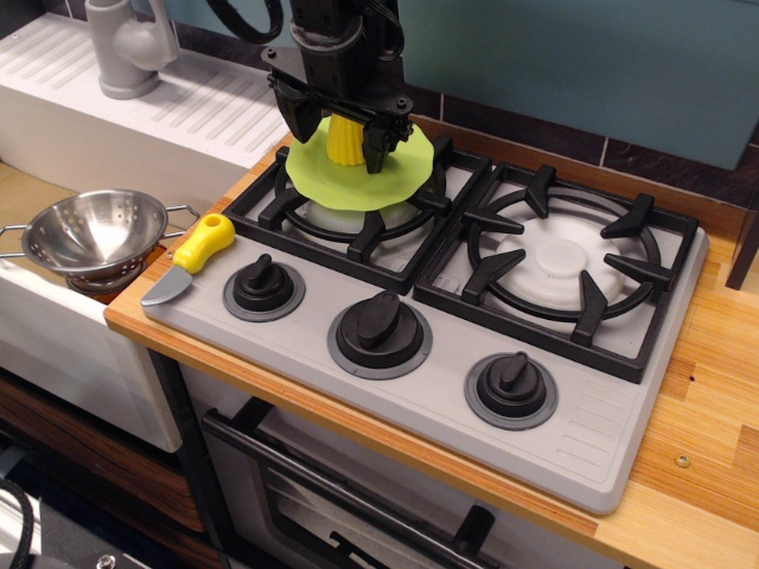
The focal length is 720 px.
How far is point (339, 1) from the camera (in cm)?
38.9
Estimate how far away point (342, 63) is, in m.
0.428
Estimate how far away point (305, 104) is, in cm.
51.4
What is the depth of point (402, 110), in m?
0.456
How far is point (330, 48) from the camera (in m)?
0.416
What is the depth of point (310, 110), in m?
0.527
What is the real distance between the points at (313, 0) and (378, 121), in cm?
10.0
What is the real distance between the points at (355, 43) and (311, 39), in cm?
2.6
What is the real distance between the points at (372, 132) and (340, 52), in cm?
6.6
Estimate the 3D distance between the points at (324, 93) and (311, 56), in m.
0.044
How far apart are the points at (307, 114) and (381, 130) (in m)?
0.081
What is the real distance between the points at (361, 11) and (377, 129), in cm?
8.6
